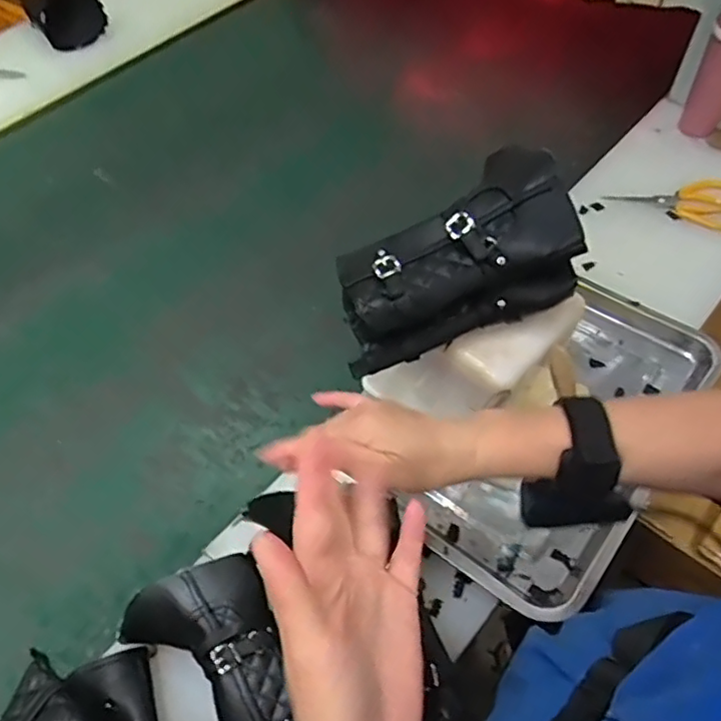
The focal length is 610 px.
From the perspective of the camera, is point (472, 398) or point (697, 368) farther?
point (697, 368)

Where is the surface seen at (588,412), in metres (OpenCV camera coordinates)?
(0.147, 0.034, 0.390)

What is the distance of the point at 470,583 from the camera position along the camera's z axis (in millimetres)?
549

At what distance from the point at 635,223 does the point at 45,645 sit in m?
0.891

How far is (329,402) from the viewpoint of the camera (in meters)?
0.457

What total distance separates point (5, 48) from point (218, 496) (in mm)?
1014

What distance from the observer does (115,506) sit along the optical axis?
26.31 inches

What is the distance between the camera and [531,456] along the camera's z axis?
385 millimetres

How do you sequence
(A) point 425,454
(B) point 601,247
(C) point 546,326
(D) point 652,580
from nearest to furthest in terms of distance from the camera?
1. (A) point 425,454
2. (C) point 546,326
3. (B) point 601,247
4. (D) point 652,580

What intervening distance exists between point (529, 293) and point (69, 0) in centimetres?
110.4

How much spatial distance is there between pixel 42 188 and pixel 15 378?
0.380 m

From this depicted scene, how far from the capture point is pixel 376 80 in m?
1.226

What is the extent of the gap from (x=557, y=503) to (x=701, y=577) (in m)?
0.965

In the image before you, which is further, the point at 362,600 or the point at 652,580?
the point at 652,580

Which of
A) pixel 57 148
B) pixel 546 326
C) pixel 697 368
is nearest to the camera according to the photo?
pixel 546 326

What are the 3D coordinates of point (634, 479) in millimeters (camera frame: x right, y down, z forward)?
(172, 75, 378)

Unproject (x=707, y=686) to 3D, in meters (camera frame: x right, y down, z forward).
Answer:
(0.139, 0.131, 0.237)

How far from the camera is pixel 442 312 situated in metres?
0.476

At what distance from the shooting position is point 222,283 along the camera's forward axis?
0.868m

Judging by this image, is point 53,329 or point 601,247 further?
point 601,247

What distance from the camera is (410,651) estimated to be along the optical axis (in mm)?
282

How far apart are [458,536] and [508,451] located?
226 mm

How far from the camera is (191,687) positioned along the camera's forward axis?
1.673 feet
